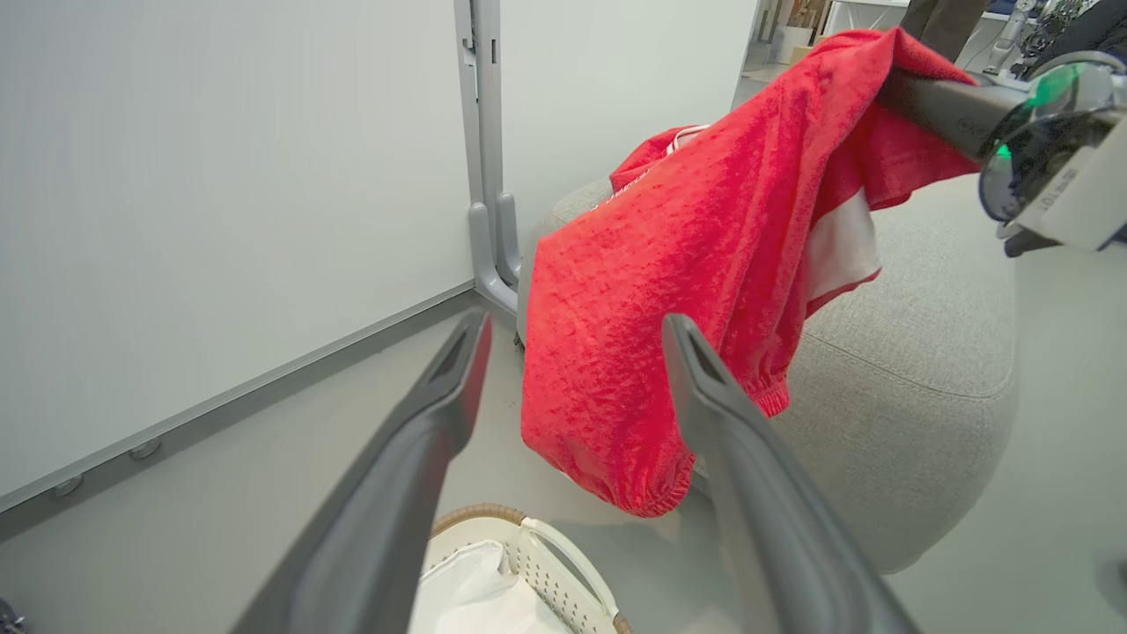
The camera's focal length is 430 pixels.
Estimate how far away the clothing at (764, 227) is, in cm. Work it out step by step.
Physical span: about 29.1 cm
Opposite edges: (531, 447), (942, 60)
Apparent span = sqrt((942 - 531)^2 + (447 - 60)^2) = 565 px
Depth = focal length * physical span / apparent span = 430 * 29.1 / 565 = 22.1 cm
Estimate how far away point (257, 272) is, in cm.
56.2
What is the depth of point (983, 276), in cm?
43.9
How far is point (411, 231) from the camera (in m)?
0.712
